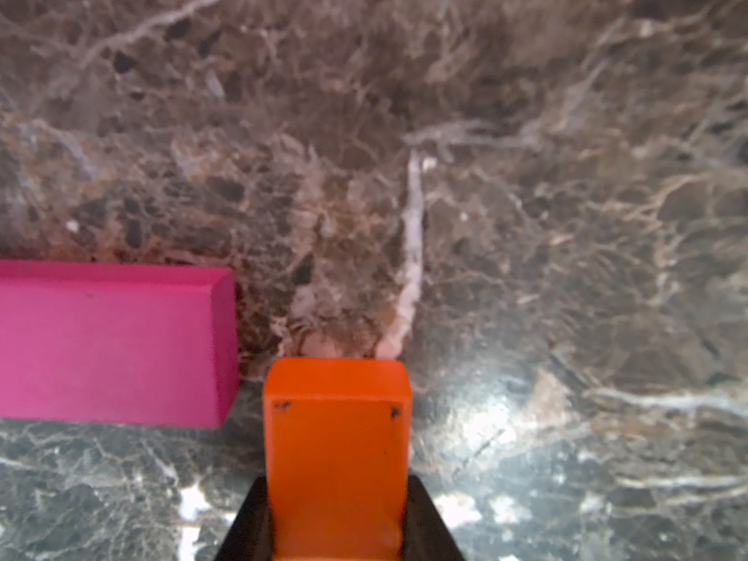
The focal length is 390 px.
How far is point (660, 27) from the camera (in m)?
0.069
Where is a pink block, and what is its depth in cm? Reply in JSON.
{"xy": [84, 342], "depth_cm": 7.4}
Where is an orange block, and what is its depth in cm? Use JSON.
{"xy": [336, 406], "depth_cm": 7.4}
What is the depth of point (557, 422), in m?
0.091
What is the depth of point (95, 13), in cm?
7.2
